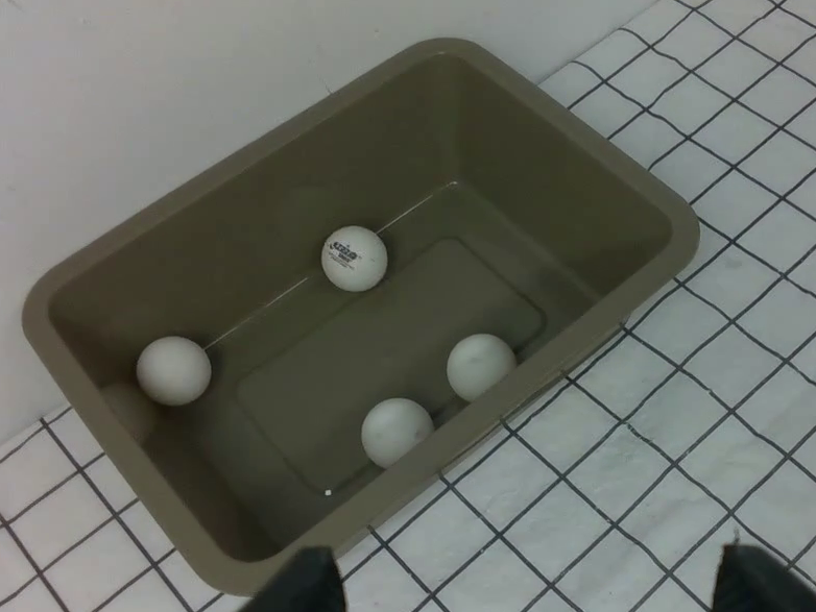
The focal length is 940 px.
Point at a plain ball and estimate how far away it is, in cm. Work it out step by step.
Location: (172, 362)
Edges: (140, 387), (206, 354)
Size in the image = √((206 - 140)² + (387 - 354)²) = 74 px
Real size ≈ 4.0 cm
Depth = focal length × real size / size in the image = 940 × 4.0 / 74 = 50.8 cm
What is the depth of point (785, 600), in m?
0.100
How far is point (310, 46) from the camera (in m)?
0.532
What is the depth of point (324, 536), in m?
0.414
